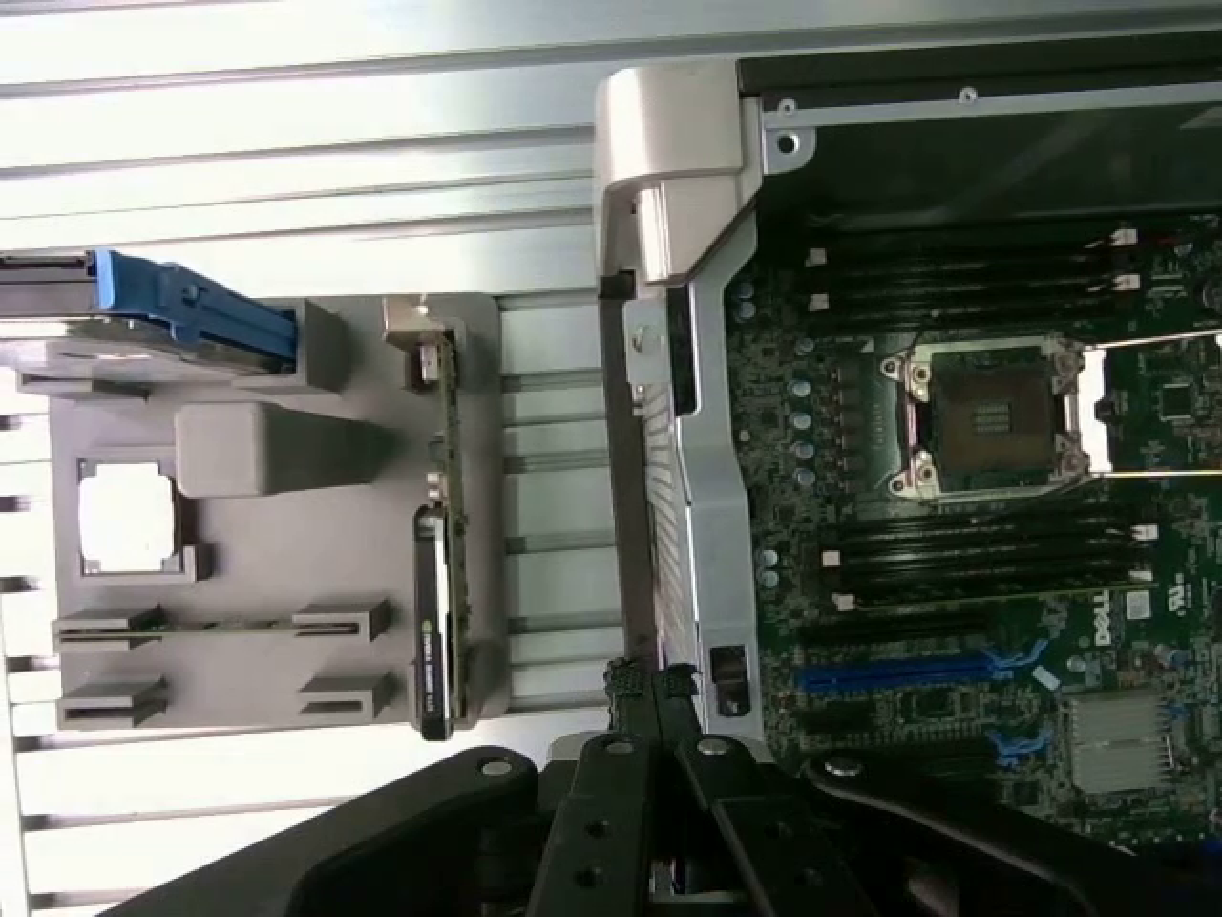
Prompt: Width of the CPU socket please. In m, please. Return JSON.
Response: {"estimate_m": 0.085}

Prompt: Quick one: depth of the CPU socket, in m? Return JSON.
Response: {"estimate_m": 0.351}

